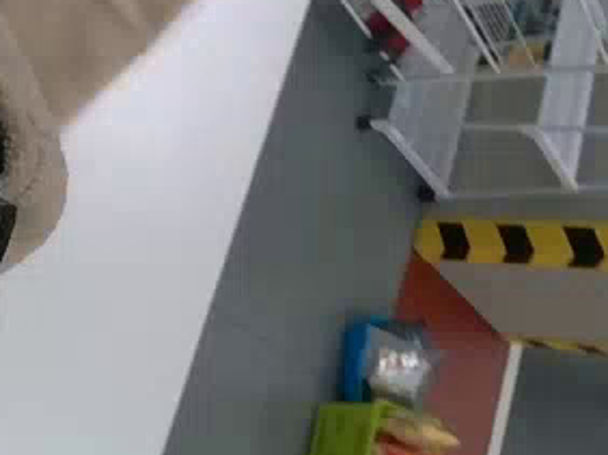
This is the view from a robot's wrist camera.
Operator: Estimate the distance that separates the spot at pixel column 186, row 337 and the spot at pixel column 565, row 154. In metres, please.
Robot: 1.75
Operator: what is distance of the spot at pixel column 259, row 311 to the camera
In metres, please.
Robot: 1.94
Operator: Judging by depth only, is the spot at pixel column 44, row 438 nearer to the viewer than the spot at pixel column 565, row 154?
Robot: Yep.
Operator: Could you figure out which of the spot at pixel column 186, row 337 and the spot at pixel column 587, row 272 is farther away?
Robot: spot at pixel column 587, row 272
